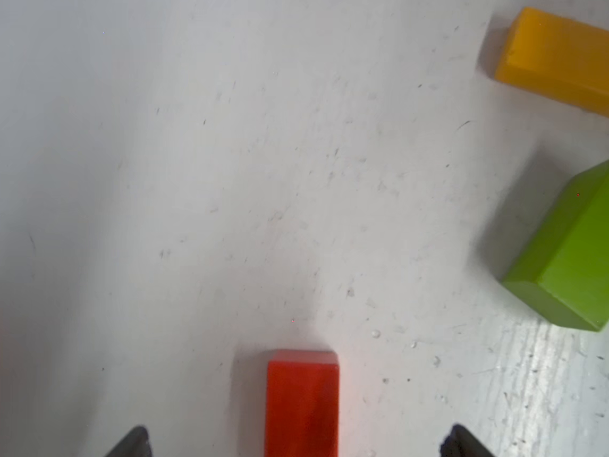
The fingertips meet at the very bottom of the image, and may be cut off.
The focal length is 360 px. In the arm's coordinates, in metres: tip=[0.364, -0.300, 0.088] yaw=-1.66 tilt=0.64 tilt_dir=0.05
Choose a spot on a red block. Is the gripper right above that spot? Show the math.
Red block: at (300, 445)
Where the gripper would land: (308, 395)
Error right in the image ≈ -0.003 m
Error up in the image ≈ -0.017 m
Image right, in the arm's axes = (cos(yaw), sin(yaw)) = (cos(-1.66), sin(-1.66)) = (-0.089, -0.996)
Image up, in the arm's axes = (-sin(yaw), cos(yaw)) = (0.996, -0.089)
Move = error right * image right + error up * image up = -0.003 * (-0.089, -0.996) + (-0.017) * (0.996, -0.089) = (-0.017, 0.005) m
Goal = tip + move = (0.364, -0.300) + (-0.017, 0.005) = (0.347, -0.295) m
Distance to move = sqrt((-0.017)^2 + 0.005^2) = 0.018 m
Lined up (within 0.02 m)? 0.018 < 0.02, so yes
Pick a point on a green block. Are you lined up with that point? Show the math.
Green block: at (573, 274)
Where the gripper would land: (308, 395)
Error right in the image ≈ 0.104 m
Error up in the image ≈ 0.043 m
Image right, in the arm's axes = (cos(yaw), sin(yaw)) = (cos(-1.66), sin(-1.66)) = (-0.089, -0.996)
Image up, in the arm's axes = (-sin(yaw), cos(yaw)) = (0.996, -0.089)
Move = error right * image right + error up * image up = 0.104 * (-0.089, -0.996) + 0.043 * (0.996, -0.089) = (0.034, -0.107) m
Goal = tip + move = (0.364, -0.300) + (0.034, -0.107) = (0.398, -0.407) m
Distance to move = sqrt(0.034^2 + (-0.107)^2) = 0.112 m
Lined up (within 0.02 m)? 0.112 >= 0.02, so no
